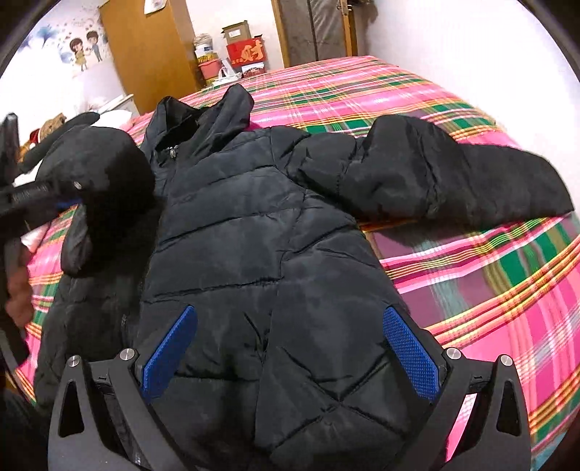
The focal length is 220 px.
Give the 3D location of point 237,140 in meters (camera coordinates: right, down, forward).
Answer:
(-0.083, -0.171, 0.332)

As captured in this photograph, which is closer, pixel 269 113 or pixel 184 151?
pixel 184 151

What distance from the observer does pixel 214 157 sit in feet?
1.038

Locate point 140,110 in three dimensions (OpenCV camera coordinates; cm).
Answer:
(-163.6, -147.8, 171.5)

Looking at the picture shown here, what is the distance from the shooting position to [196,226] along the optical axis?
0.248 m

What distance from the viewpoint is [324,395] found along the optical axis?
11.6cm

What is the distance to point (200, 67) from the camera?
1.694 metres

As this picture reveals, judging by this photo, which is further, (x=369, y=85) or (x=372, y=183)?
(x=369, y=85)

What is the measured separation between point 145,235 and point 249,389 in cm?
23.7

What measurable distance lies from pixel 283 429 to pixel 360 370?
0.065m

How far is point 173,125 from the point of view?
0.408 meters

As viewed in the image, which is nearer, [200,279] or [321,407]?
[321,407]

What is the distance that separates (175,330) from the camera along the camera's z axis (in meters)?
0.086

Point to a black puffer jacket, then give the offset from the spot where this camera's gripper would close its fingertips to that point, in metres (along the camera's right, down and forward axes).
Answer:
(261, 232), offset (-0.028, -0.048, 0.088)

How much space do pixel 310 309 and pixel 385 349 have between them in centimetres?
6.2

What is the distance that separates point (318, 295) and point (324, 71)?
928 mm

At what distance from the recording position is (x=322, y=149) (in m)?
0.271

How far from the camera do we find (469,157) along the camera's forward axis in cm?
21.5
